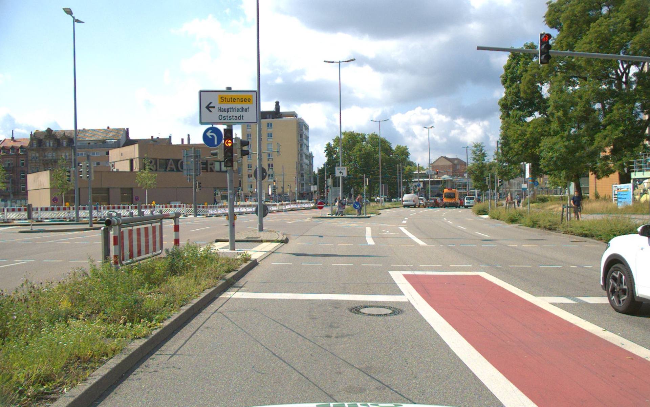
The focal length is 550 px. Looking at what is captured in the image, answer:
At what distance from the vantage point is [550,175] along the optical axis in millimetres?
25074

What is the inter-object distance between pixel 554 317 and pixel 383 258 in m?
7.30

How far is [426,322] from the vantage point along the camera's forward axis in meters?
6.78

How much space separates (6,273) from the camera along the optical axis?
11.1 metres

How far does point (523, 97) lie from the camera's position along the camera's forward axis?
50712 mm

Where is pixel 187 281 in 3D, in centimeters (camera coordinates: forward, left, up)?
(836, 219, -119)

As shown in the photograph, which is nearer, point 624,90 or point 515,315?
point 515,315

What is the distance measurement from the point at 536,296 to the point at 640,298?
166 cm

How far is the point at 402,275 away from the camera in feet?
36.0

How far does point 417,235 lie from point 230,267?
1420 centimetres

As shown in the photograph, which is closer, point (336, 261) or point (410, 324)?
point (410, 324)

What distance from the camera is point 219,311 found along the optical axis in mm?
7324

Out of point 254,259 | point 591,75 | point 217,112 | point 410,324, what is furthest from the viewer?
point 591,75

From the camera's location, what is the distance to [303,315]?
281 inches

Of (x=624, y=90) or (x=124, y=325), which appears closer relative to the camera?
(x=124, y=325)

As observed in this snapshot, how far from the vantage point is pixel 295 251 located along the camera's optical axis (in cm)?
1604

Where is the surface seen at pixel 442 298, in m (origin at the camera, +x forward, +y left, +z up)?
(8.39, -1.73, -1.44)

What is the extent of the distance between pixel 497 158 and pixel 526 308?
3035 cm

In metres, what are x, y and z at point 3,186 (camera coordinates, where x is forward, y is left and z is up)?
(44.25, 26.48, 1.07)

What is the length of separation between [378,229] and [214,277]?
1911 cm

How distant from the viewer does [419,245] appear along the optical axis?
60.8ft

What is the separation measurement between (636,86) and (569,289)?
1580 inches

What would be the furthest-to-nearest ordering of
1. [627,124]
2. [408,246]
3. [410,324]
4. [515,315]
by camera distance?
[627,124], [408,246], [515,315], [410,324]
